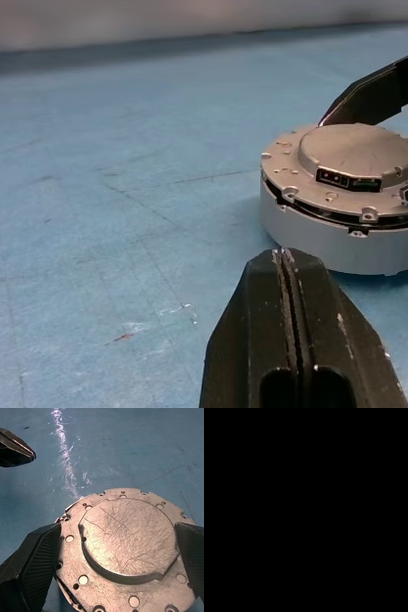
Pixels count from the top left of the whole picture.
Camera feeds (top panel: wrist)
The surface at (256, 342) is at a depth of 6.4 centimetres.
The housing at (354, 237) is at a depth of 15.2 centimetres.
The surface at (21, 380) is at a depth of 14.0 centimetres.
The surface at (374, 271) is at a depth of 15.9 centimetres.
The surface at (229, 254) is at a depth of 19.1 centimetres.
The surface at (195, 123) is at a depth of 31.0 centimetres.
